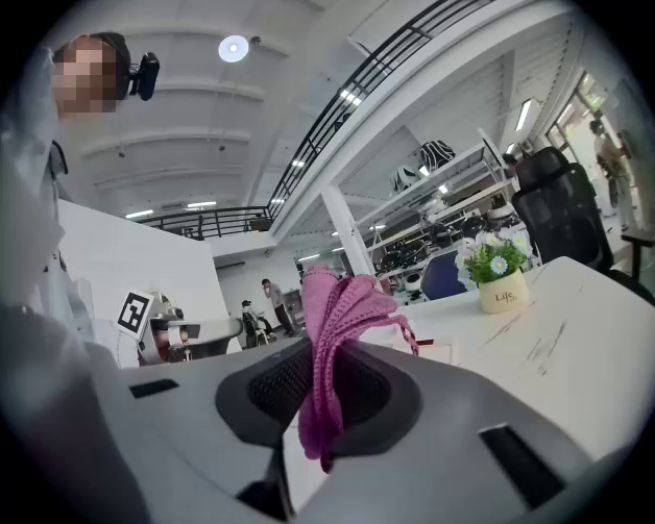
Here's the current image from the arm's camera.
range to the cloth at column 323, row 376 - 0.08 m.
